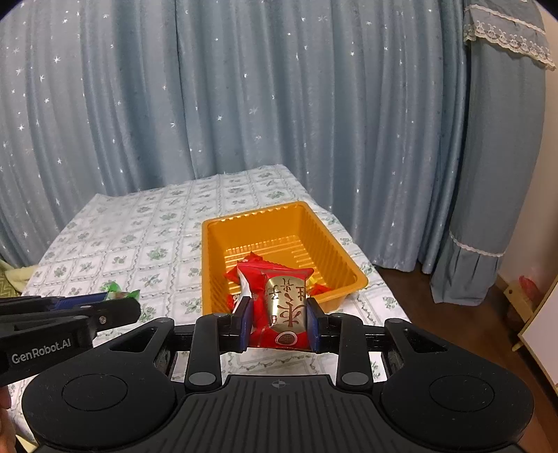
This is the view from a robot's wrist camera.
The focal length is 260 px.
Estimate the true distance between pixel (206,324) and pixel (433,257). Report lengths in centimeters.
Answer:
About 155.1 centimeters, straight-line.
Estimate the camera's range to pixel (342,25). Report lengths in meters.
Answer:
Depth: 0.697 meters.
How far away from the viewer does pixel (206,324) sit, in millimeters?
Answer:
It's roughly 87 millimeters from the lens.
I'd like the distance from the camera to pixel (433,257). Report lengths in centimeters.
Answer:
Maybe 132.9 centimeters.
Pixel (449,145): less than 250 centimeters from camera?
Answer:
Yes
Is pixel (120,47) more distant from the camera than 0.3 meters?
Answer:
Yes
